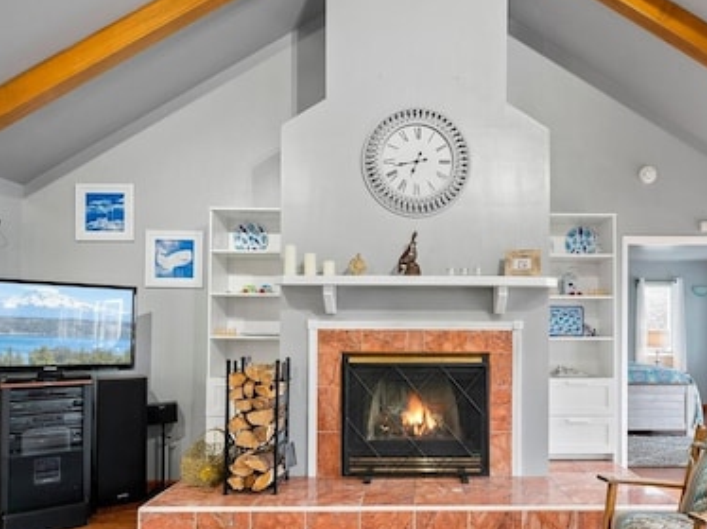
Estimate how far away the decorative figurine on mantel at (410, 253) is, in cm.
383.4
